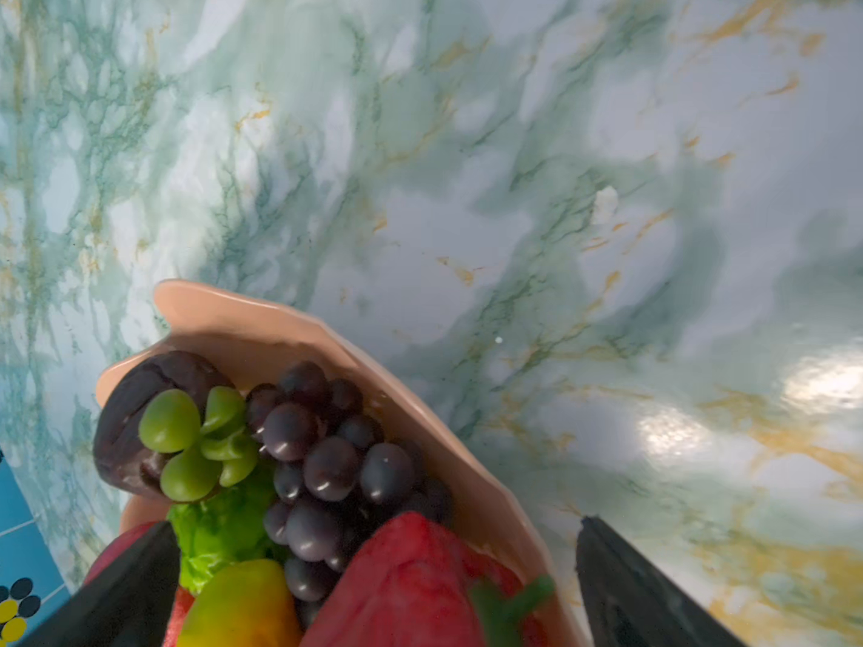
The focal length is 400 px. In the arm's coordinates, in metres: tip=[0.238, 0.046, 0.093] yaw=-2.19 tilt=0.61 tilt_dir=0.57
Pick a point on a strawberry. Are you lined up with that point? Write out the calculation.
Strawberry: at (404, 604)
Where the gripper would land, going straight down: (485, 397)
Offset right in the picture: about 0.008 m (measured in the arm's xy plane; from this camera angle, the point appears left of the landing spot)
Offset up in the picture: about -0.014 m
Picture right, in the arm's axes = (cos(yaw), sin(yaw)) = (cos(-2.19), sin(-2.19)) = (-0.580, -0.814)
Picture up, in the arm's axes = (-sin(yaw), cos(yaw)) = (0.814, -0.580)
Move = offset right * picture right + offset up * picture up = 0.008 * (-0.580, -0.814) + (-0.014) * (0.814, -0.580) = (-0.016, 0.002) m
Goal = tip + move = (0.238, 0.046) + (-0.016, 0.002) = (0.222, 0.048) m
Length of the move = sqrt((-0.016)^2 + 0.002^2) = 0.016 m
Lined up (within 0.02 m)? 0.016 < 0.02, so yes
